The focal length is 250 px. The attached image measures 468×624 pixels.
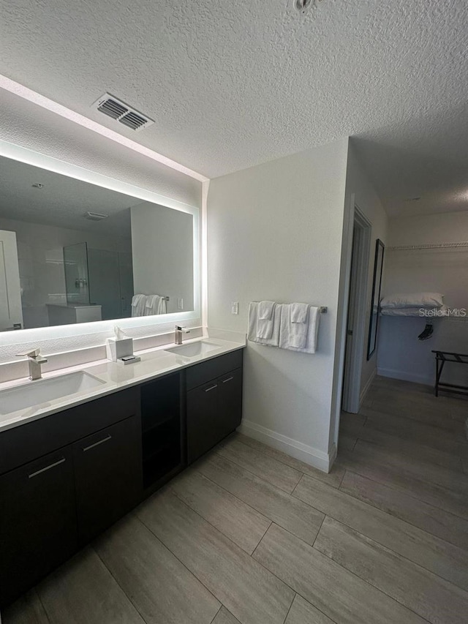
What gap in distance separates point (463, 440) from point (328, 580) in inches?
80.3

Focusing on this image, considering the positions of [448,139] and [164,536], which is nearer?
[164,536]

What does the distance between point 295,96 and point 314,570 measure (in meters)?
2.47

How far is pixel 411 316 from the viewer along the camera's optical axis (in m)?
3.63

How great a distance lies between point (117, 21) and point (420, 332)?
4.45 meters

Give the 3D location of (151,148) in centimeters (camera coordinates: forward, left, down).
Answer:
(191, 63, -125)

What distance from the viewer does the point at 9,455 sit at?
1.01 m

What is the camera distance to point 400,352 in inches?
152

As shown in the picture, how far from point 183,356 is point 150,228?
44.7 inches

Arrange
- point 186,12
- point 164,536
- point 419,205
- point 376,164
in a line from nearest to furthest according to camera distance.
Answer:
point 186,12 → point 164,536 → point 376,164 → point 419,205

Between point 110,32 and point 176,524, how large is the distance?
246 centimetres

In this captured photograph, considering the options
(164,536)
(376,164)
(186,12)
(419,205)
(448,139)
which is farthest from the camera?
(419,205)

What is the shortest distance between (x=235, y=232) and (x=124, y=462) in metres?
1.93

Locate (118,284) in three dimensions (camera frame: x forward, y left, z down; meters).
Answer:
(1.94, 0.89, -0.22)

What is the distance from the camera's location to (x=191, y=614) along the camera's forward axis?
1.11 m

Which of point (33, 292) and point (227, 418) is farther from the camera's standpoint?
point (227, 418)

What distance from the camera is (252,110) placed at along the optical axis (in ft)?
4.75

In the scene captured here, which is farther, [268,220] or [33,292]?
[268,220]

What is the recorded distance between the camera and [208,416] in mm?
2016

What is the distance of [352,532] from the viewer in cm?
149

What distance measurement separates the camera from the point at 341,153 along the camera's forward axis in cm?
172

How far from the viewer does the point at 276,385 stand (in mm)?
2184

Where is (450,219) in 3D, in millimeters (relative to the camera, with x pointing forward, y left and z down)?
(3432, -2952, -1259)
